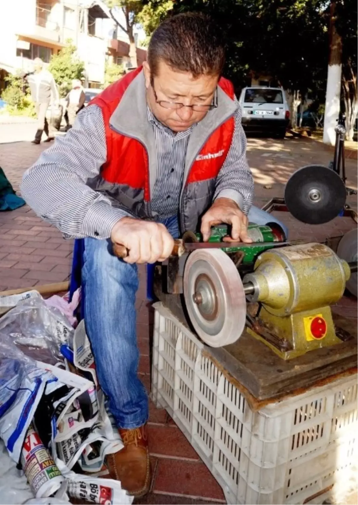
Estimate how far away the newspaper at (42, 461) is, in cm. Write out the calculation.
Endpoints: (26, 432), (56, 493)
Real size: about 23.1 cm
Size in the image = sqrt((56 - 26)^2 + (493 - 432)^2) = 68 px
Focal length: about 470 px
Distance = focal length * real size / size in the image = 470 * 23.1 / 68 = 159.7 cm
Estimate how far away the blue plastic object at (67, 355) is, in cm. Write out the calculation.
Endpoints: (61, 344), (73, 364)
Real size: about 10.6 cm
Size in the image = sqrt((73 - 61)^2 + (364 - 344)^2) = 23 px
Distance = focal length * real size / size in the image = 470 * 10.6 / 23 = 216.6 cm
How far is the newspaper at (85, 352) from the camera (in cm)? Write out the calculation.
Endpoints: (83, 319), (94, 382)
Real size: about 27.0 cm
Size in the image = sqrt((94 - 83)^2 + (382 - 319)^2) = 64 px
Distance = focal length * real size / size in the image = 470 * 27.0 / 64 = 198.3 cm
